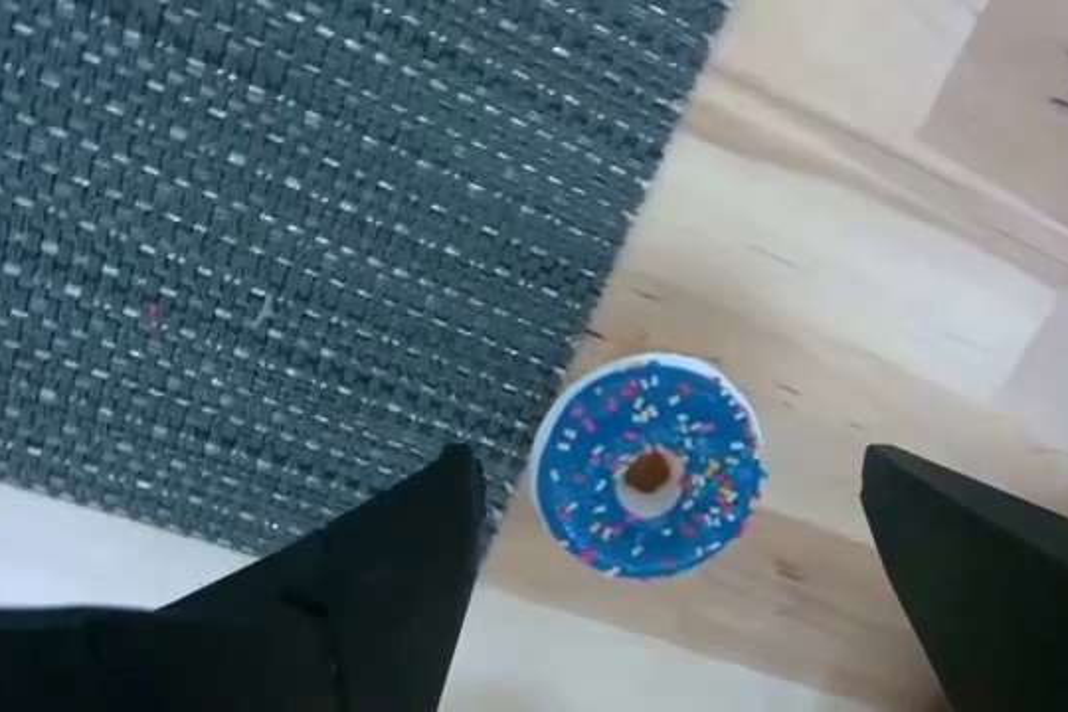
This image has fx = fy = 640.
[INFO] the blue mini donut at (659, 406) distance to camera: 12.7 centimeters
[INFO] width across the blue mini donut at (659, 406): 4.7 centimeters
